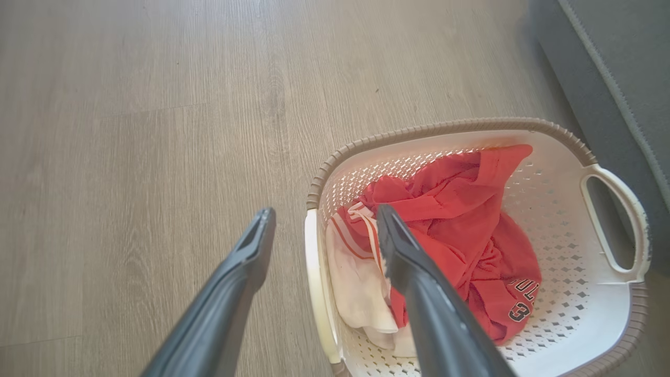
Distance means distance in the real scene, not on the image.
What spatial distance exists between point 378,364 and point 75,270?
40.6 centimetres

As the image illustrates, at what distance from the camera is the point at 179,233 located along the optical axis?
350 mm

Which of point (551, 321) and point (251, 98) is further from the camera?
point (251, 98)

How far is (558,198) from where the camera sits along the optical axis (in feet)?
0.895

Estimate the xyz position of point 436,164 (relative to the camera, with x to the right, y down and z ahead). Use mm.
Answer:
(118, -18, 291)

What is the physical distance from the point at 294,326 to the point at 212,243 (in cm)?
15.5

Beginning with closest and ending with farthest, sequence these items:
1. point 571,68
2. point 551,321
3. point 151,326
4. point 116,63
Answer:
1. point 551,321
2. point 151,326
3. point 571,68
4. point 116,63

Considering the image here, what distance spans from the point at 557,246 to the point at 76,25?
2.706 ft

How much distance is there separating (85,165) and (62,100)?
0.134m

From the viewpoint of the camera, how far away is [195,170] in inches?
14.80

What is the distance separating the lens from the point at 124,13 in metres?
0.450

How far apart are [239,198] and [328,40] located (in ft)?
1.041

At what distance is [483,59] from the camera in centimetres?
46.7

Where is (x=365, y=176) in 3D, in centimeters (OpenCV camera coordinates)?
(3.5, -0.4, 27.8)

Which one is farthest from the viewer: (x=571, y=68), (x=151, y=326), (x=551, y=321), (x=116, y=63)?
(x=116, y=63)

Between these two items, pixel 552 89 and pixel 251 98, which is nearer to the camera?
pixel 251 98

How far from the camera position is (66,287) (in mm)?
322

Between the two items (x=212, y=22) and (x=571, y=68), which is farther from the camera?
(x=212, y=22)

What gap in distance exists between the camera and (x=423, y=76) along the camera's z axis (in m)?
0.446

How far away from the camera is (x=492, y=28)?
491 mm

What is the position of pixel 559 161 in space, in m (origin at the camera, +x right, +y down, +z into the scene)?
(0.237, -0.020, 0.260)

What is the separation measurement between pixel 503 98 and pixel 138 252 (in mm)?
624

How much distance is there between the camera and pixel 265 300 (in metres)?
0.332
